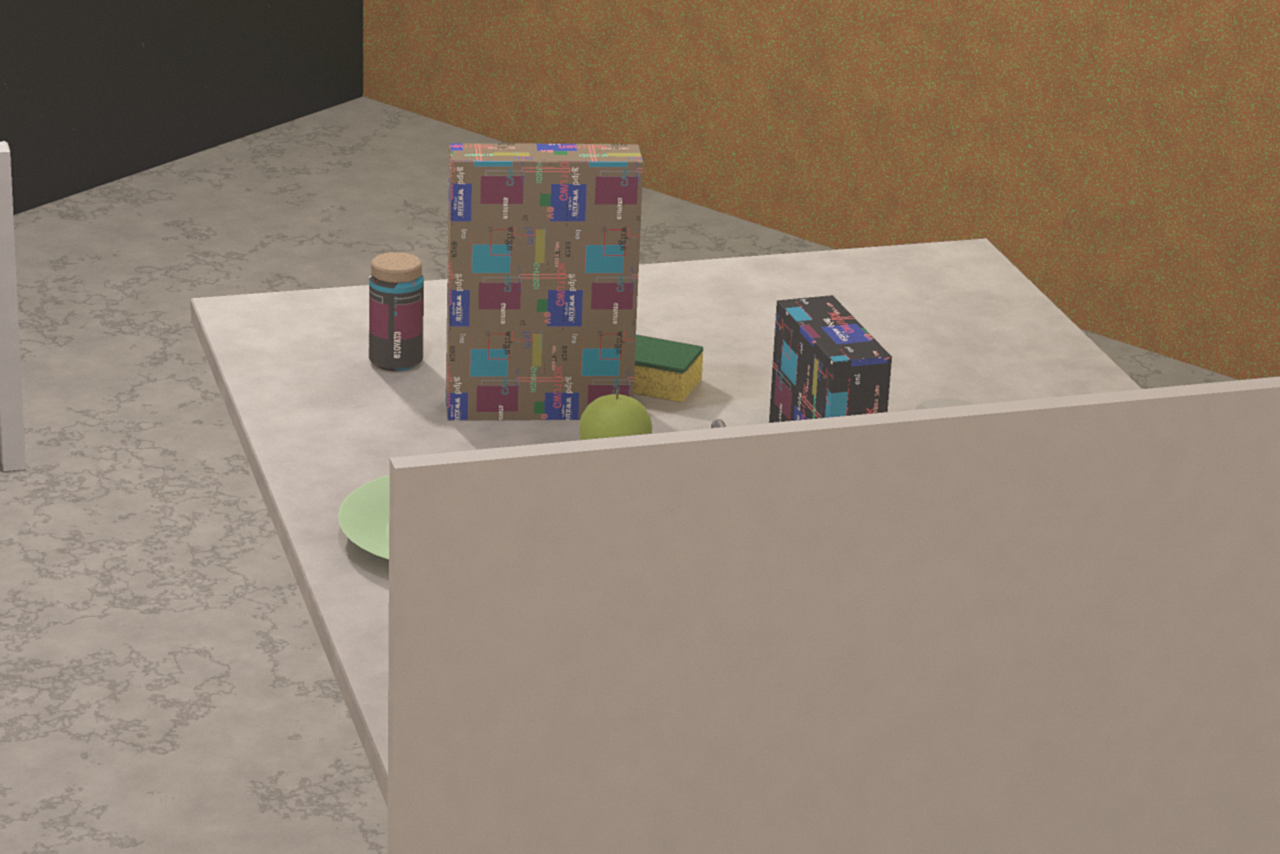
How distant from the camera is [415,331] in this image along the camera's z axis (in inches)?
134.02

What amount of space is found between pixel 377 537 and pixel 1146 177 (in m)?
2.646

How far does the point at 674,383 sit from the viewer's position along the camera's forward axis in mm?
3368

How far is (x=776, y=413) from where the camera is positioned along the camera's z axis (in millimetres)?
3137

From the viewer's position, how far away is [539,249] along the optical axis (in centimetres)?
323.4

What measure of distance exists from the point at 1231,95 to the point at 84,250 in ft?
6.910

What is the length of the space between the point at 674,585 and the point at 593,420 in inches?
25.33

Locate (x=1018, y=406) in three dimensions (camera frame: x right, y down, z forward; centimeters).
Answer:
(32.1, -1.7, 260.4)

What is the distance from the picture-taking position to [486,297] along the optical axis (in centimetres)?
325.2

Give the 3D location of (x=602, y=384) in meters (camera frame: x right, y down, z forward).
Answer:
(-0.040, -0.046, 3.309)

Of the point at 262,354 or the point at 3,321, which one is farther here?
the point at 3,321

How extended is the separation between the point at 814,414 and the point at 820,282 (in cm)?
69.2

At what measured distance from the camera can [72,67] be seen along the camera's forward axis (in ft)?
19.184

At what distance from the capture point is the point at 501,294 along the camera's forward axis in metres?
3.252

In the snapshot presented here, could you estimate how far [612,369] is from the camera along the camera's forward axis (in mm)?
3302

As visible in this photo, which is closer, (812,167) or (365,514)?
(365,514)

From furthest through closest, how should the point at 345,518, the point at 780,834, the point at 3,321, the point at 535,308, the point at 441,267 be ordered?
1. the point at 441,267
2. the point at 3,321
3. the point at 535,308
4. the point at 345,518
5. the point at 780,834
